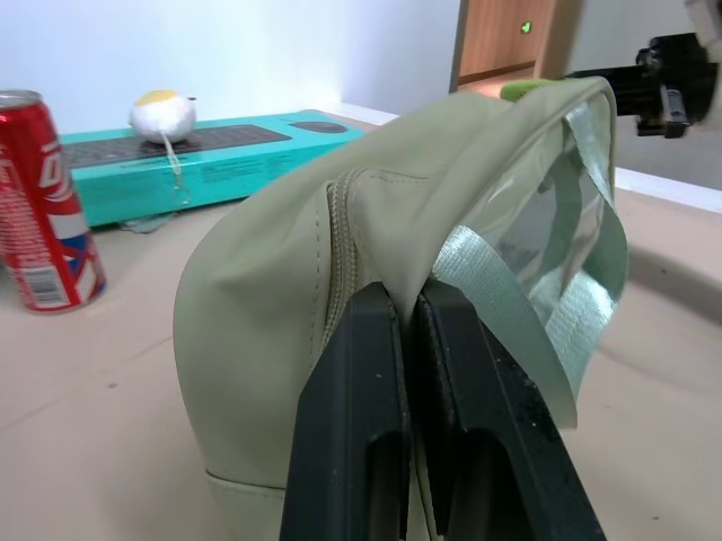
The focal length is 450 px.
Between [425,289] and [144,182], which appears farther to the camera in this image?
[144,182]

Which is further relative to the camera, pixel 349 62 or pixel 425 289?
pixel 349 62

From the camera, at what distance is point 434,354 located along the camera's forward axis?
0.068 meters

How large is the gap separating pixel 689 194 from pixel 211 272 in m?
0.641

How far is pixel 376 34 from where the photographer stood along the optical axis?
0.910 meters

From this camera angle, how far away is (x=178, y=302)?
0.130 m

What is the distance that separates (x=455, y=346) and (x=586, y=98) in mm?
122

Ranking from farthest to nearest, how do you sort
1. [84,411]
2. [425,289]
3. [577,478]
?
[84,411]
[425,289]
[577,478]

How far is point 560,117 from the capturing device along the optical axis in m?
0.137

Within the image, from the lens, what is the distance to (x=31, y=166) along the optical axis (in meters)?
0.270

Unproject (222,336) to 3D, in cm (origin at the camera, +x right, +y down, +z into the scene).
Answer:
(-3.8, 1.8, 12.2)

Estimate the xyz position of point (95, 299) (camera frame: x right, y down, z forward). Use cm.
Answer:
(-19.7, 2.1, 32.8)

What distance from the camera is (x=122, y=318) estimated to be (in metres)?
0.315

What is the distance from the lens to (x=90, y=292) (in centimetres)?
32.1

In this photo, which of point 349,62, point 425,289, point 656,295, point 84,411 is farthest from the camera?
point 349,62

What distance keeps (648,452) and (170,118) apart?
0.481 metres

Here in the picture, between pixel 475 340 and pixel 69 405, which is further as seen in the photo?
pixel 69 405

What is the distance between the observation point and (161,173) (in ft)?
1.351

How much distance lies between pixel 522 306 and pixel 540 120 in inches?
2.10

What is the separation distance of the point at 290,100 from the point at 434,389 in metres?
0.818

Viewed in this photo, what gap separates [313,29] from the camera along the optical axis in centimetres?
78.5

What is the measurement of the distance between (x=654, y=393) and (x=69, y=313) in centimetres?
39.1

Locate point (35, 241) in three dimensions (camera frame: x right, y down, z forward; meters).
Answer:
(-0.211, -0.019, 0.286)
